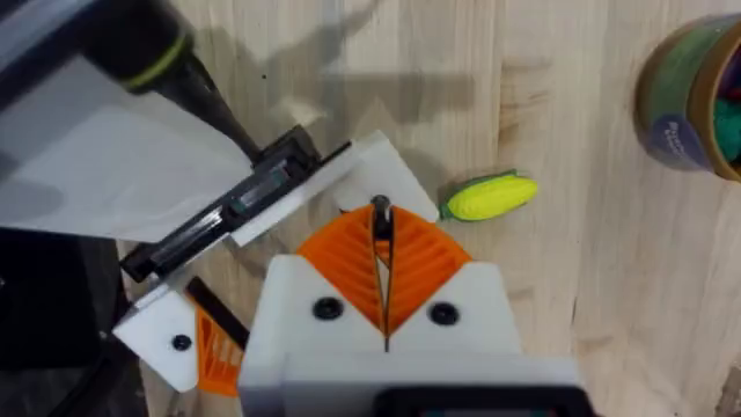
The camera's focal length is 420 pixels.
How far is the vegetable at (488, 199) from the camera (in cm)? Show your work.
Physical size ~ 3.7 cm
Opposite edges: (483, 177), (492, 216)
Size in pixels = sqrt((492 - 483)**2 + (216 - 177)**2) = 40 px
Depth = focal length * physical size / size in pixels = 420 * 3.7 / 40 = 38.9 cm
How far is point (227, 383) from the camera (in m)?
0.24
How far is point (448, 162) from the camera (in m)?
0.40
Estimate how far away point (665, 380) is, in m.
0.47
